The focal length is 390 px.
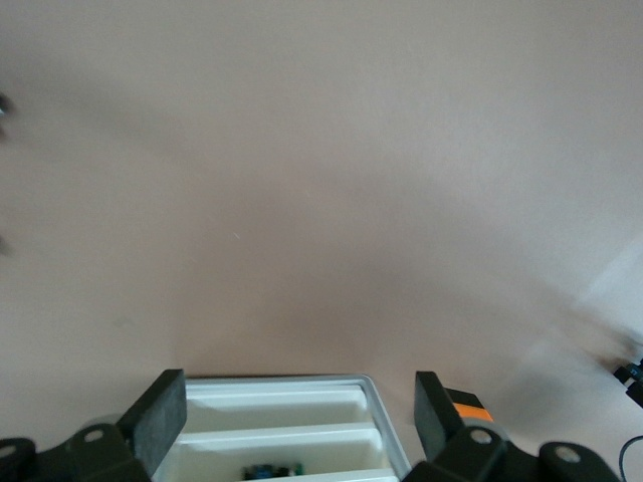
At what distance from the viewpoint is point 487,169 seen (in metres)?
0.470

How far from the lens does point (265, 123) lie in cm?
40.4

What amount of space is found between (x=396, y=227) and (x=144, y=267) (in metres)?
0.304

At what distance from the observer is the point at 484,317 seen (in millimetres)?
574

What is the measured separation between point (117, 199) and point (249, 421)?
342 millimetres

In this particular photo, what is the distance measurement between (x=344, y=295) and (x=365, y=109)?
0.234 meters

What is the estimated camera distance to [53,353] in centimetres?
47.8

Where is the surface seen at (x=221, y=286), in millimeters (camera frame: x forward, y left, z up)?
(477, 126, -51)

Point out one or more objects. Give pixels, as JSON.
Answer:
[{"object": "cabinet", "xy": [292, 427]}]

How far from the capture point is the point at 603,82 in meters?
0.446

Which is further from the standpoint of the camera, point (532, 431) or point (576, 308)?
point (532, 431)

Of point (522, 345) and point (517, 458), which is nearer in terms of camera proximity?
point (517, 458)

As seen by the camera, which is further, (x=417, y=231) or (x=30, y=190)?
(x=417, y=231)

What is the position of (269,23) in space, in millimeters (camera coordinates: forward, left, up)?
(365, 52, 210)

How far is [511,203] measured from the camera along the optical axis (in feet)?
1.628

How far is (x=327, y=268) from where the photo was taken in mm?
491

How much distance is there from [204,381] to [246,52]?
1.348 feet

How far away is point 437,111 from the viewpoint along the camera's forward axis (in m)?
0.429
